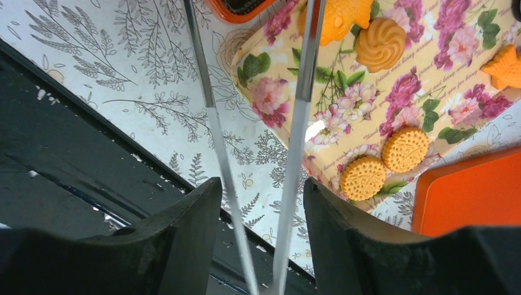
Prompt: If I push the golden cookie at (406, 147) from its left side, will it move toward the centre or away from the centre of the photo?
Response: away from the centre

Prompt: If someone accidentally deleted half the image and the orange cookie at (380, 40) vanished, which half went, left or right?
Response: right

Prompt: Poking the flowered tray at (433, 94) so it moves away from the image's vertical centre line: right or left side?
Response: left

Prompt: After flipping this image so top swaps with bottom, is the golden cookie at (406, 147) on the left or right?
Response: right

